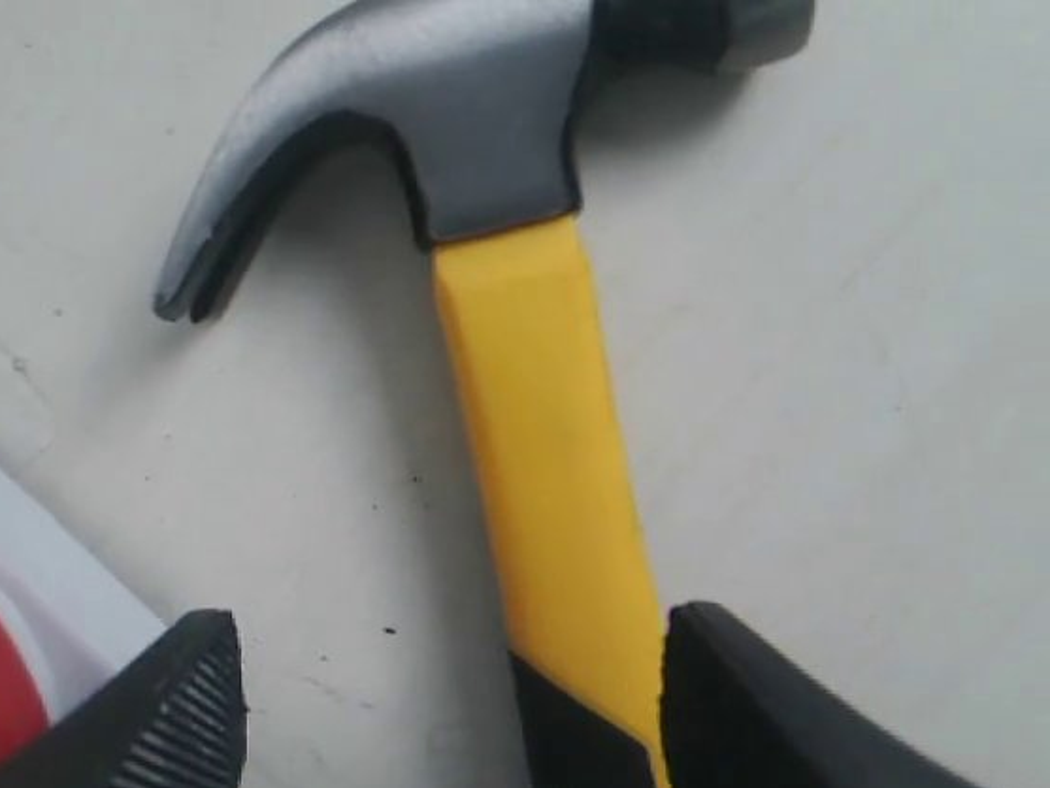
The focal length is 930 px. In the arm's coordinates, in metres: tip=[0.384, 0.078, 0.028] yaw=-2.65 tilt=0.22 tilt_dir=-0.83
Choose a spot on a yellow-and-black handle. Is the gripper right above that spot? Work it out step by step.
Yellow-and-black handle: at (525, 436)
Going straight down, the gripper lands at: (462, 567)
Gap right in the picture ≈ 0.010 m
Gap up in the picture ≈ 0.027 m
Picture right, in the arm's axes = (cos(yaw), sin(yaw)) = (cos(-2.65), sin(-2.65)) = (-0.882, -0.472)
Picture up, in the arm's axes = (-sin(yaw), cos(yaw)) = (0.472, -0.882)
Move = gap right × picture right + gap up × picture up = 0.010 × (-0.882, -0.472) + 0.027 × (0.472, -0.882) = (0.004, -0.029) m
Goal = tip + move = (0.384, 0.078) + (0.004, -0.029) = (0.388, 0.049) m
Length of the move = √(0.004² + (-0.029)²) = 0.029 m
Lined up (within 0.02 m)? 0.029 ≥ 0.02, so no
